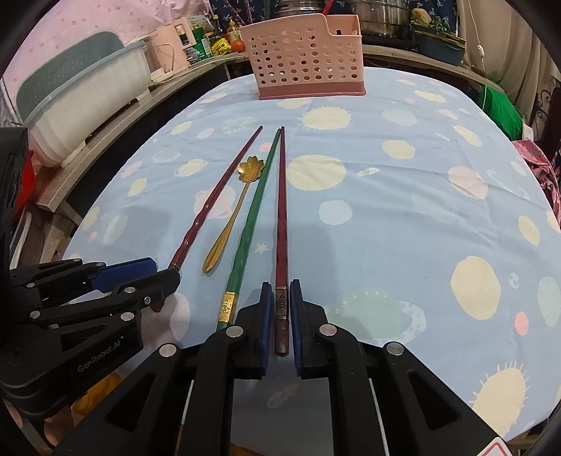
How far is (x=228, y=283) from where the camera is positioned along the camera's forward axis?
13.7cm

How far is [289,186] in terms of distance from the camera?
7.15 inches

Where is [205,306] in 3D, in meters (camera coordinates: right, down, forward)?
(-0.050, 0.046, 0.133)

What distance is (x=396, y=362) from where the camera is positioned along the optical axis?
0.06 metres

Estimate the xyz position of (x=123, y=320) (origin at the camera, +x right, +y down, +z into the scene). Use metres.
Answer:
(-0.067, 0.036, 0.069)

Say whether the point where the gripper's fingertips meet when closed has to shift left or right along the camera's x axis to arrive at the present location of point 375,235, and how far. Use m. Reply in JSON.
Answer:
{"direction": "right", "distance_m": 0.063}

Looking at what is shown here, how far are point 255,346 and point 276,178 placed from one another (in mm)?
149

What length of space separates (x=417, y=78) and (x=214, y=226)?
1.855ft

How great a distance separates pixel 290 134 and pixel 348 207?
13.0cm

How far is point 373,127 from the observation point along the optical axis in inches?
8.46

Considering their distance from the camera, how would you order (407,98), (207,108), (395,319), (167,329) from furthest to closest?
(207,108)
(407,98)
(167,329)
(395,319)

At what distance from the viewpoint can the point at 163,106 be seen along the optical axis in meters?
0.55

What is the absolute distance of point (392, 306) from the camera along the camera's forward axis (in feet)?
0.36

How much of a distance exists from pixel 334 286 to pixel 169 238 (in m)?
0.14

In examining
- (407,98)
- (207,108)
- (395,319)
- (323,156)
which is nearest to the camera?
(395,319)

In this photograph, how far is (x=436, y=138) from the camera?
188mm

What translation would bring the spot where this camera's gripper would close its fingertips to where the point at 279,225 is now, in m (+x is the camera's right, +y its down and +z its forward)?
(-0.003, -0.044, 0.027)

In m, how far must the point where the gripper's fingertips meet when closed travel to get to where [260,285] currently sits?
0.02

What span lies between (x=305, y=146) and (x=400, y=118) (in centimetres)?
13.9

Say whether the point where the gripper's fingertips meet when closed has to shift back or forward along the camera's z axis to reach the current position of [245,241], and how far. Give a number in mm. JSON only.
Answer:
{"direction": "forward", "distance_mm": 24}

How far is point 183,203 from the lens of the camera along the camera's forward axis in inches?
7.84

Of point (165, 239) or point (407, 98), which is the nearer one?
point (165, 239)

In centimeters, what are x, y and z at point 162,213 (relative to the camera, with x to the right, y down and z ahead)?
(-12.2, -2.2, 19.8)

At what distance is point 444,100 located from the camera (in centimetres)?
25.6

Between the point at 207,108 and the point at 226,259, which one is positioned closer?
the point at 226,259

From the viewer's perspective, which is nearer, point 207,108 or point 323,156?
point 323,156

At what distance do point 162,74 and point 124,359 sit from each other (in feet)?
2.87
